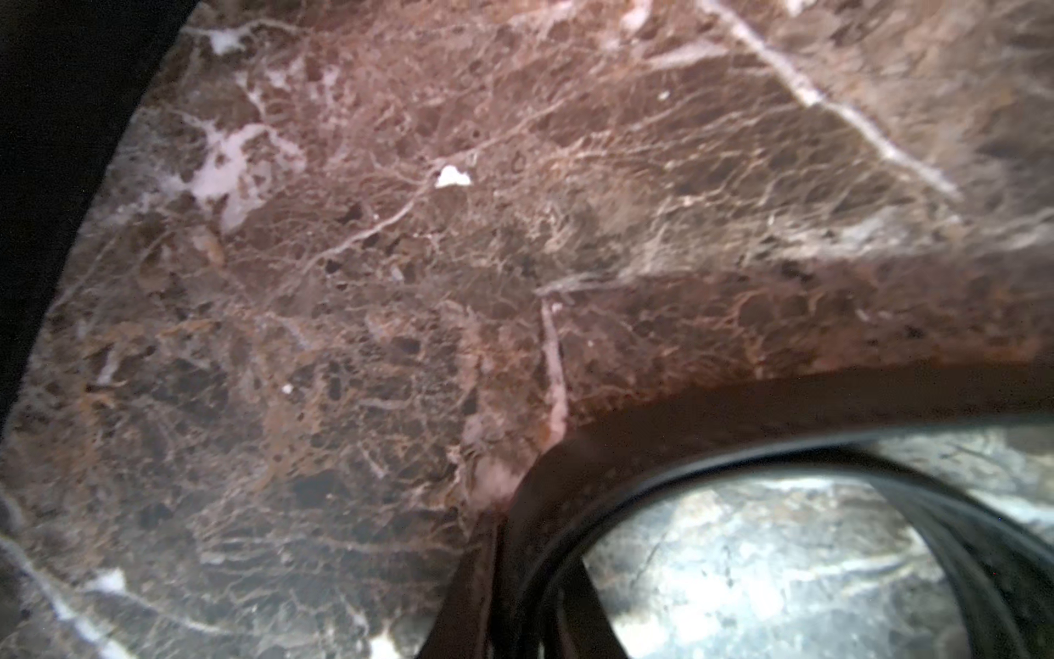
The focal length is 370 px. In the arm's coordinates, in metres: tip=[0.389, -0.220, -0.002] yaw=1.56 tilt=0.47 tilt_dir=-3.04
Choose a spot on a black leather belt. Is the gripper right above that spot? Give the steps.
Black leather belt: pixel (521, 602)
Going straight down, the gripper lands at: (519, 530)
Offset right in the picture ≈ 0.003 m
Offset up in the picture ≈ 0.004 m
Picture right, in the arm's axes = (cos(yaw), sin(yaw)) = (cos(1.56), sin(1.56)) = (0.011, 1.000)
Picture up, in the arm's axes = (-sin(yaw), cos(yaw)) = (-1.000, 0.011)
Move = offset right × picture right + offset up × picture up = 0.003 × (0.011, 1.000) + 0.004 × (-1.000, 0.011) = (-0.004, 0.003) m
Target = tip + move = (0.389, -0.220) + (-0.004, 0.003) = (0.385, -0.217) m
Length of the move = √((-0.004)² + 0.003²) = 0.005 m
Lined up (within 0.02 m)? 0.005 < 0.02, so yes
